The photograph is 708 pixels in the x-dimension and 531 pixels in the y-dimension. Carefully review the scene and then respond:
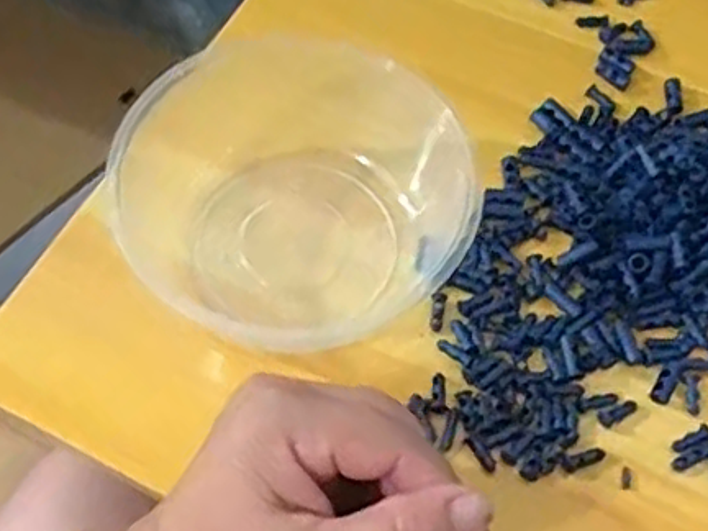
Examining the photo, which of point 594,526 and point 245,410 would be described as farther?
point 594,526

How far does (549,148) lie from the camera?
434 mm

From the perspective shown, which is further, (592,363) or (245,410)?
(592,363)

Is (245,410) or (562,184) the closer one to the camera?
(245,410)

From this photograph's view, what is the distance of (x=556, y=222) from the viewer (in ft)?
1.357

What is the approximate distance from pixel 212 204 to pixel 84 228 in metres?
0.058

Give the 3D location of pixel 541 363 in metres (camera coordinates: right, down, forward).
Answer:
(0.077, 0.040, 0.380)

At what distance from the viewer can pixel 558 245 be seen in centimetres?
40.8

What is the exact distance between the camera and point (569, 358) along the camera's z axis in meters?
0.382

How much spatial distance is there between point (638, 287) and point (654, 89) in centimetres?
12.0

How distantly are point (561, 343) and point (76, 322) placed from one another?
0.214 meters

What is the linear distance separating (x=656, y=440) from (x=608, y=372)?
32 millimetres

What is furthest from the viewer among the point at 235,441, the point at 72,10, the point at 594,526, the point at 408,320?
the point at 72,10

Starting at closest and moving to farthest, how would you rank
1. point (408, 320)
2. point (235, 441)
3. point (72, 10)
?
1. point (235, 441)
2. point (408, 320)
3. point (72, 10)

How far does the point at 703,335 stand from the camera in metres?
0.390

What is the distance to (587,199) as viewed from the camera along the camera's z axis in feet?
1.366

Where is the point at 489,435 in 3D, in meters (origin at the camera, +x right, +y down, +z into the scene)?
(0.054, 0.068, 0.365)

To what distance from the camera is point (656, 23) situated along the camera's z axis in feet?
1.573

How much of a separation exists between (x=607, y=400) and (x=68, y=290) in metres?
0.236

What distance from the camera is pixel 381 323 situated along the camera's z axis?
389 millimetres

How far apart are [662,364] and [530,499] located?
8.3 cm

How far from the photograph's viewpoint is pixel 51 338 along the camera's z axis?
404mm

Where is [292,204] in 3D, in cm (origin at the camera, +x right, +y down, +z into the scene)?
(-2.8, -2.8, 41.7)
